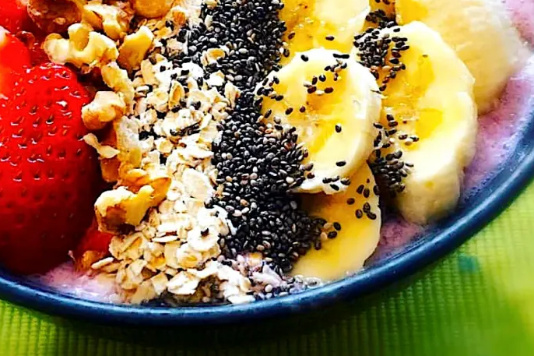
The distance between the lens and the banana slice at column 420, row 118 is 27.0 cm.
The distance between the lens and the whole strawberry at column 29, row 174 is 25.9 cm.
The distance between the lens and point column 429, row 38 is 27.1 cm.
